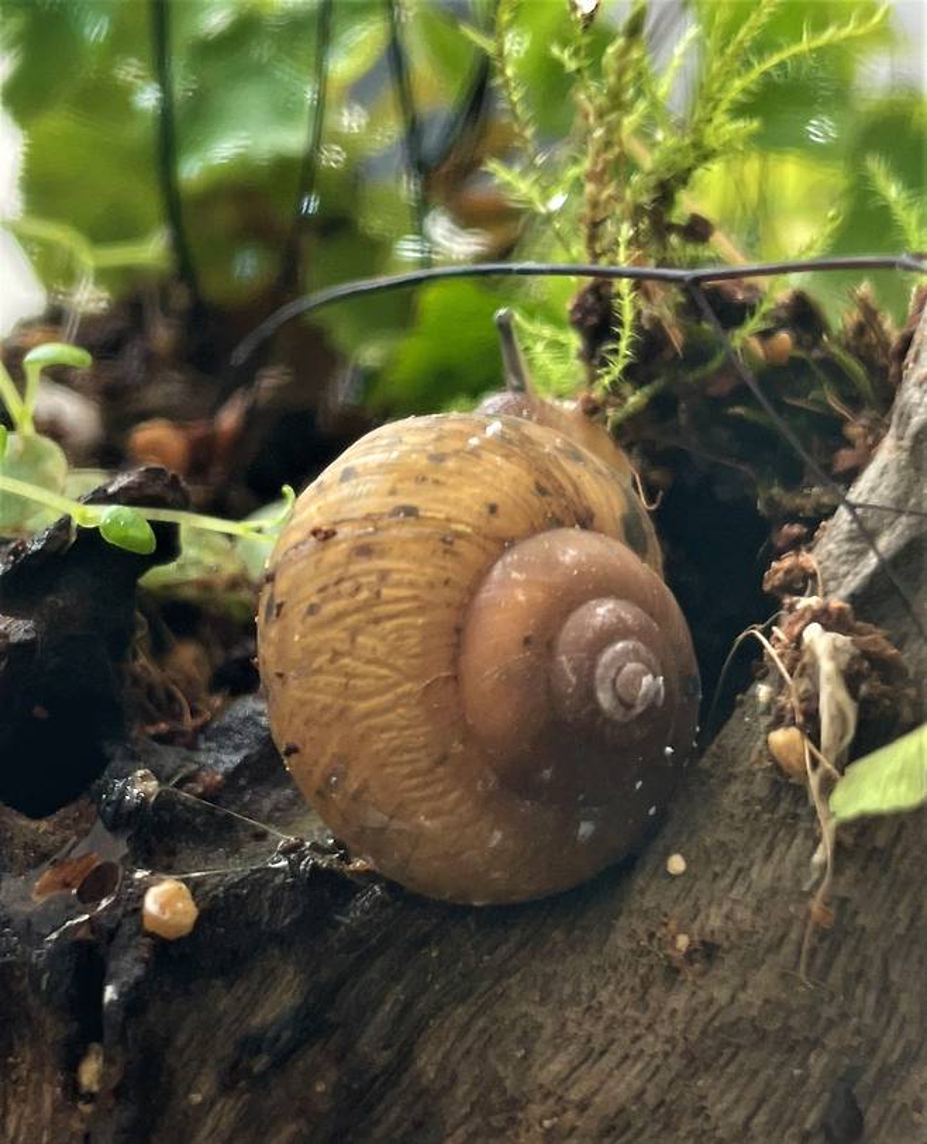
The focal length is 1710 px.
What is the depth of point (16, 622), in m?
0.073
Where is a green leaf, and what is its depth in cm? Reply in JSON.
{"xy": [58, 355], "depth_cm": 8.2}
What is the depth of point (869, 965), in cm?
6.4
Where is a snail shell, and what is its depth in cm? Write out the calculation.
Pixel: (478, 660)
Edge pixels: (410, 419), (541, 892)
Span in the image = sqrt((541 - 410)^2 + (892 - 419)^2) = 491 px
Actual span: about 1.9 cm
Depth = focal length * actual span / span in the image = 1710 * 1.9 / 491 = 6.6 cm
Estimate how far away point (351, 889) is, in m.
0.071
